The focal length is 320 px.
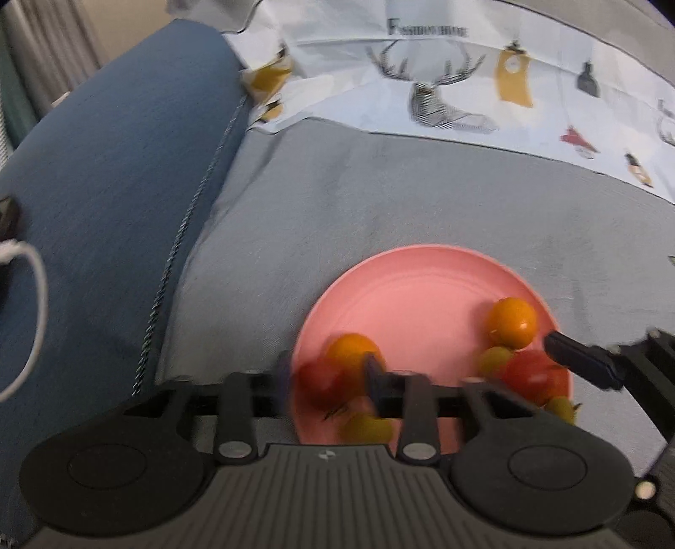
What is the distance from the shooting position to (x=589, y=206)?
27.3 cm

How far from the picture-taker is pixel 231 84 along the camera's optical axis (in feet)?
1.037

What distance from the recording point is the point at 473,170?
307 mm

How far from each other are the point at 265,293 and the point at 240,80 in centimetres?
30.3

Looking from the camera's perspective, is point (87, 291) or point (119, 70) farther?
point (119, 70)

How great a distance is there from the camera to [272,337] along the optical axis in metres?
0.219

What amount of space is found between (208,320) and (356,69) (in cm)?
42.4

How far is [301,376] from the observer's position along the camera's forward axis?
0.607 ft

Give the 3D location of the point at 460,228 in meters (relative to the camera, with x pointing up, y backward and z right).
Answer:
(0.050, -0.271, 0.122)

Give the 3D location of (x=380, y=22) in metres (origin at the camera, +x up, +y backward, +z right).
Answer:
(0.389, -0.345, 0.076)

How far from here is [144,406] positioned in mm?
75

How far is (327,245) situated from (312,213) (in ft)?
0.124

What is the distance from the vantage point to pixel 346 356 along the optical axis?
18.3 centimetres

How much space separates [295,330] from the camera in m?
0.222

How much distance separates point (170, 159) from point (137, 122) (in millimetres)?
44

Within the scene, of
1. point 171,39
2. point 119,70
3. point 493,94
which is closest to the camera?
point 119,70

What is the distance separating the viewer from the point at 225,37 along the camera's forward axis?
11.86 inches

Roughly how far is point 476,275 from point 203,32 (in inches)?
16.77

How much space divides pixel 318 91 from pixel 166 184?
0.949 ft

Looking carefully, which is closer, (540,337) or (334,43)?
(540,337)

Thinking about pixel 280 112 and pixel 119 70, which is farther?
pixel 280 112

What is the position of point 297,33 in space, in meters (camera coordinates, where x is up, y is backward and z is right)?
(0.367, -0.356, -0.047)

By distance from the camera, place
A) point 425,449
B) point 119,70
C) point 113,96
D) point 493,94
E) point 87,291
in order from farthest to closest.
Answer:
point 493,94 → point 119,70 → point 113,96 → point 87,291 → point 425,449
